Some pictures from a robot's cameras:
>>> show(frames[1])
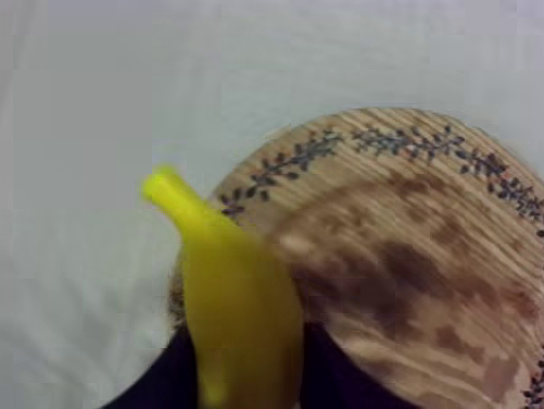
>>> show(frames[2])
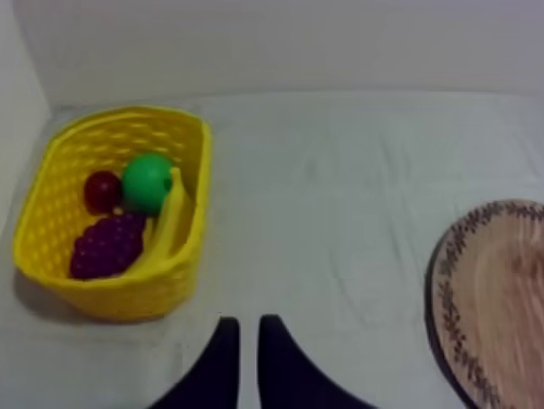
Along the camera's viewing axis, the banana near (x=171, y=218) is 43.0 cm out.
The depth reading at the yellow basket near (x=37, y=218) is 38.1 cm.
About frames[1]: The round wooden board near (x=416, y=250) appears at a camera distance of 29.7 cm.
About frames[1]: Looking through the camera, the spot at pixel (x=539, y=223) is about 27.4 cm away.
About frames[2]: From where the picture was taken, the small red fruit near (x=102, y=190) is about 46.2 cm away.
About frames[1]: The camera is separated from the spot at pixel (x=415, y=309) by 29.7 cm.
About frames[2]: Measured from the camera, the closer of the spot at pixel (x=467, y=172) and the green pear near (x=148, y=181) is the green pear near (x=148, y=181).
